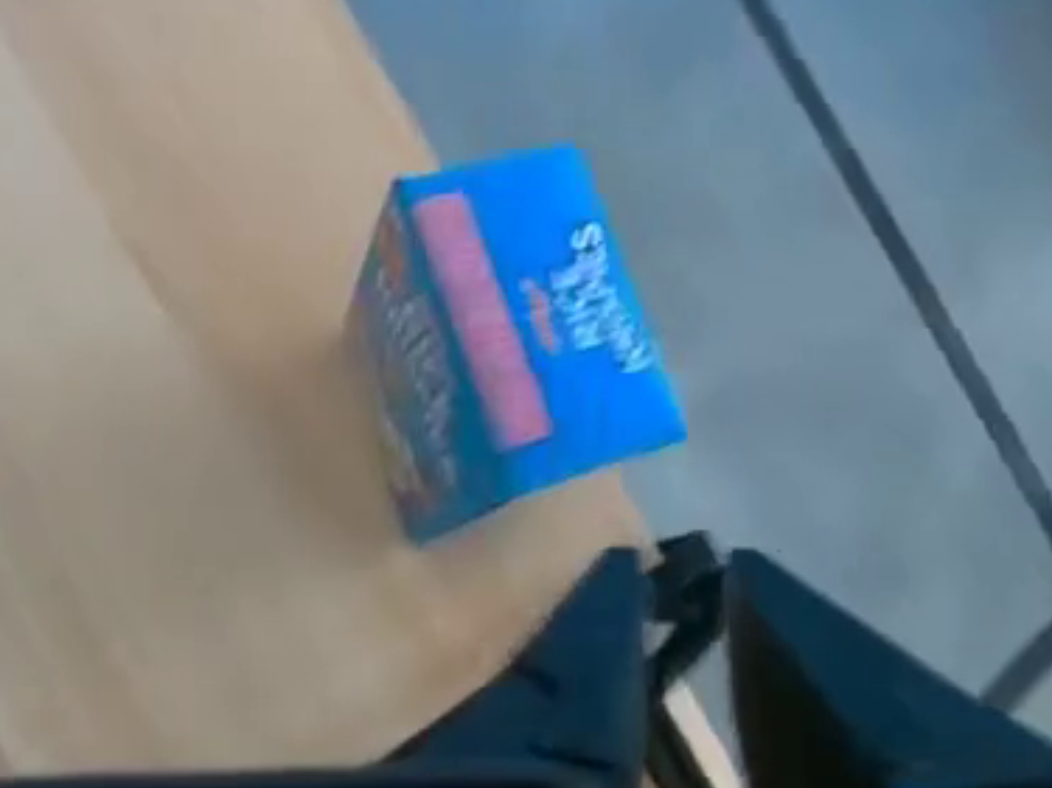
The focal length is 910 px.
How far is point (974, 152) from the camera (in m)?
2.019
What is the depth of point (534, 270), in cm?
20.7
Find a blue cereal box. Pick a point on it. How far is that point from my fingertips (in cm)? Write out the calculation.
Where the fingertips would meet: at (701, 585), depth ≈ 10.9 cm
Blue cereal box: at (495, 321), depth ≈ 20.3 cm
Ahead = object depth − fingertip depth = 20.3 − 10.9 = 9.4 cm
Right of the fingertips ≈ -3.7 cm
Down from the fingertips ≈ -4.3 cm
Distance = √(ahead² + right² + down²) = √(9.4² + (-3.7)² + (-4.3)²) = 11.0 cm
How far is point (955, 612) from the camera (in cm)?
167.7
